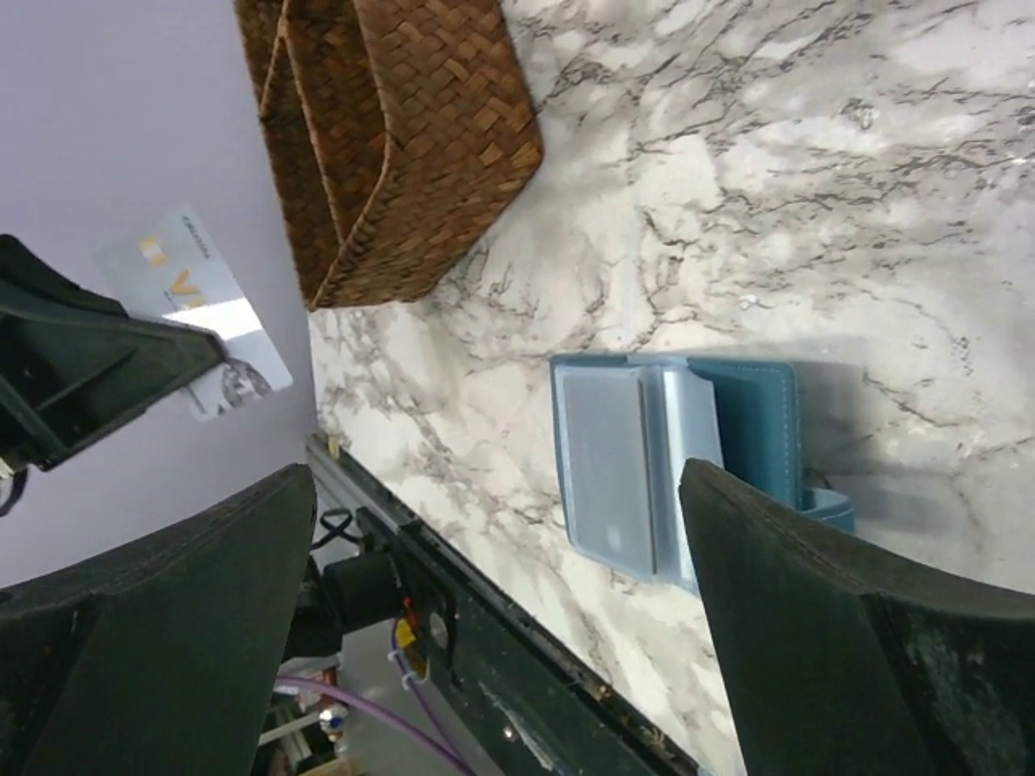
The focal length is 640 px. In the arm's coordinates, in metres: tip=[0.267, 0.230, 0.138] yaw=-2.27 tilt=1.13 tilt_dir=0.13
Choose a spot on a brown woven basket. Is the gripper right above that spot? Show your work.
Brown woven basket: pixel (397, 117)
Going straight down, the gripper lands at: (773, 412)
Error right in the image ≈ -0.151 m
Error up in the image ≈ 0.110 m
Image right, in the arm's axes = (cos(yaw), sin(yaw)) = (cos(-2.27), sin(-2.27)) = (-0.644, -0.765)
Image up, in the arm's axes = (-sin(yaw), cos(yaw)) = (0.765, -0.644)
Move = error right × image right + error up × image up = -0.151 × (-0.644, -0.765) + 0.110 × (0.765, -0.644) = (0.181, 0.045) m
Target = tip + move = (0.267, 0.230) + (0.181, 0.045) = (0.448, 0.275) m
Distance to move = √(0.181² + 0.045²) = 0.187 m
Lined up (within 0.02 m)? 0.187 ≥ 0.02, so no
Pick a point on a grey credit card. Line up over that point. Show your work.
Grey credit card: pixel (167, 270)
Going straight down, the gripper lands at: (773, 412)
Error right in the image ≈ -0.190 m
Error up in the image ≈ 0.046 m
Image right, in the arm's axes = (cos(yaw), sin(yaw)) = (cos(-2.27), sin(-2.27)) = (-0.644, -0.765)
Image up, in the arm's axes = (-sin(yaw), cos(yaw)) = (0.765, -0.644)
Move = error right × image right + error up × image up = -0.190 × (-0.644, -0.765) + 0.046 × (0.765, -0.644) = (0.158, 0.116) m
Target = tip + move = (0.267, 0.230) + (0.158, 0.116) = (0.425, 0.346) m
Distance to move = √(0.158² + 0.116²) = 0.196 m
Lined up before the move (within 0.02 m)? 0.196 ≥ 0.02, so no
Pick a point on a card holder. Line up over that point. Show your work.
Card holder: pixel (637, 413)
Going straight down, the gripper lands at: (773, 412)
Error right in the image ≈ -0.067 m
Error up in the image ≈ -0.014 m
Image right, in the arm's axes = (cos(yaw), sin(yaw)) = (cos(-2.27), sin(-2.27)) = (-0.644, -0.765)
Image up, in the arm's axes = (-sin(yaw), cos(yaw)) = (0.765, -0.644)
Move = error right × image right + error up × image up = -0.067 × (-0.644, -0.765) + (-0.014) × (0.765, -0.644) = (0.032, 0.060) m
Target = tip + move = (0.267, 0.230) + (0.032, 0.060) = (0.299, 0.290) m
Distance to move = √(0.032² + 0.060²) = 0.068 m
Lined up before the move (within 0.02 m)? 0.068 ≥ 0.02, so no
